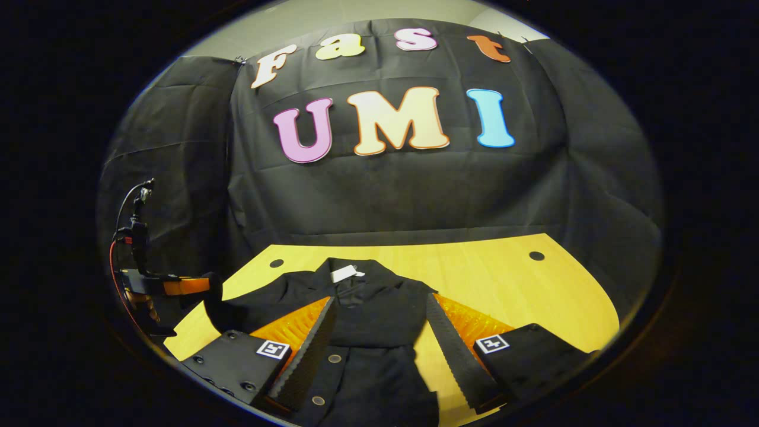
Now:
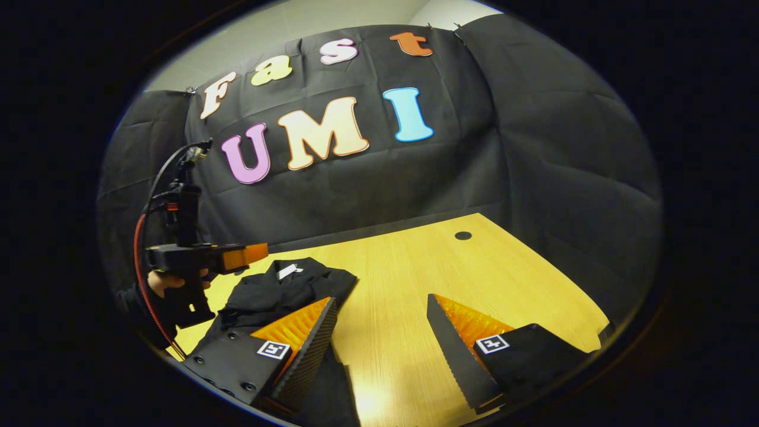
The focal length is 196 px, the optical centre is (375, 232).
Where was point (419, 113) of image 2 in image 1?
[502, 119]
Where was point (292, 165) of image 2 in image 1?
[359, 149]
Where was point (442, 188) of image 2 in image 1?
[511, 201]
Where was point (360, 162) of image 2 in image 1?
[437, 159]
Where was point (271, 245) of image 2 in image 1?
[313, 236]
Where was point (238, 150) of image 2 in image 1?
[293, 124]
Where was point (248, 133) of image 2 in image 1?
[309, 107]
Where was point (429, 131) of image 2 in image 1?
[511, 140]
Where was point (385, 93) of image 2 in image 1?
[469, 92]
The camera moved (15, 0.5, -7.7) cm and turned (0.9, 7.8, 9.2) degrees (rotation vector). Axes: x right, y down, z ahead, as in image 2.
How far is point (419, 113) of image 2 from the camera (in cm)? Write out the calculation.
Same point in image 1: (502, 119)
Lens distortion: too large to triangulate
Depth ≈ 67.0 cm
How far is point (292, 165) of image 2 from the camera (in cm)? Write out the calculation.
Same point in image 1: (359, 149)
Lens distortion: too large to triangulate
Depth ≈ 77.0 cm
